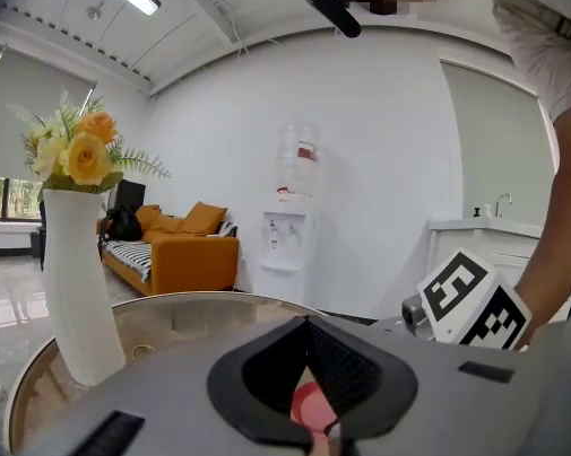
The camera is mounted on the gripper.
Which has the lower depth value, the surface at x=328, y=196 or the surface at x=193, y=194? Looks like the surface at x=328, y=196.
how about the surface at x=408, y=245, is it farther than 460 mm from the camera yes
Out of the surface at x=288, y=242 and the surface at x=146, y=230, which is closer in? The surface at x=288, y=242 is nearer the lens.
